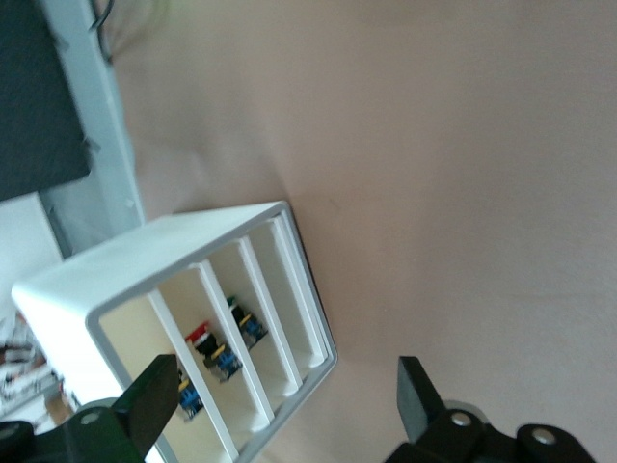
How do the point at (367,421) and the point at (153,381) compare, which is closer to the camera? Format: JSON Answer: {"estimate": "point at (153,381)"}
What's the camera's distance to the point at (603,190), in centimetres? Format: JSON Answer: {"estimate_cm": 29.9}
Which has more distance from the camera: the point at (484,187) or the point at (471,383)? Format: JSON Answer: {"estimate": "point at (471,383)"}
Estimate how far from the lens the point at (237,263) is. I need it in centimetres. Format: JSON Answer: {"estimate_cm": 51.5}
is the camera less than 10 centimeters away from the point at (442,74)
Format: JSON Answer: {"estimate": false}
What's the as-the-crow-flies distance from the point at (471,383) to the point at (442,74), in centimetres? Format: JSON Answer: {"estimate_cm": 36.2}
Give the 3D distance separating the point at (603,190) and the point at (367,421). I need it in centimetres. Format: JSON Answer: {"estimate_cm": 50.7}
